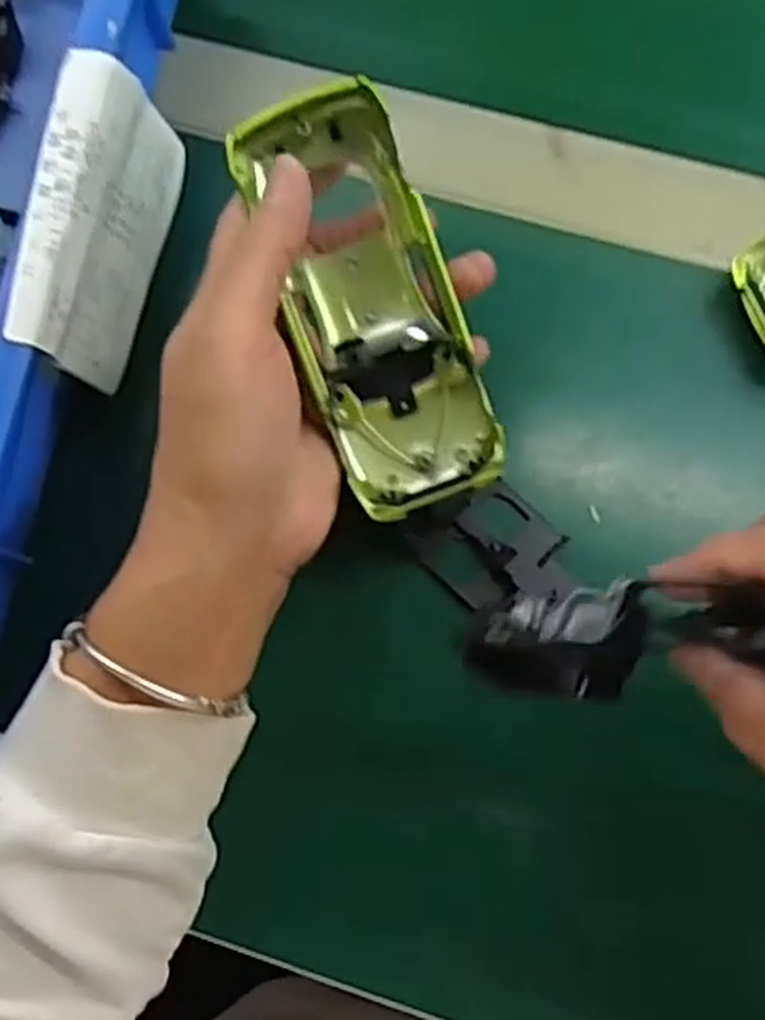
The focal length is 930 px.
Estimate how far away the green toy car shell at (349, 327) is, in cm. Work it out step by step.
Opposite edges: (293, 96), (436, 505)
Actual size ≈ 14.4 cm
Size in the image = √((436 - 293)² + (505 - 96)²) = 433 px
Distance from the camera = focal length · actual size / size in the image = 930 · 14.4 / 433 = 30.9 cm
